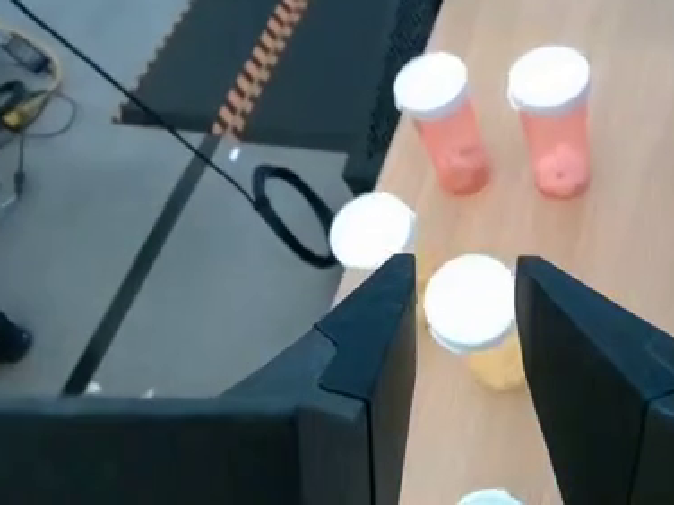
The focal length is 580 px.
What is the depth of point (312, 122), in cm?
166.7
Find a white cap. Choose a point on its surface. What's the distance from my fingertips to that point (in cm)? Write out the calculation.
Where the fingertips would meet: at (469, 290), depth ≈ 11.0 cm
White cap: at (468, 301), depth ≈ 15.9 cm
Ahead = object depth - fingertip depth = 15.9 - 11.0 = 4.9 cm
Right of the fingertips ≈ 0.5 cm
Down from the fingertips ≈ 1.2 cm
Straight-line distance = √(ahead² + right² + down²) = √(4.9² + 0.5² + 1.2²) = 5.1 cm
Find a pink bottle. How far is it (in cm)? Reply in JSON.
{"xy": [432, 95], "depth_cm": 20.3}
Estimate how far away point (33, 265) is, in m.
1.708
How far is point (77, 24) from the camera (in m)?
2.350
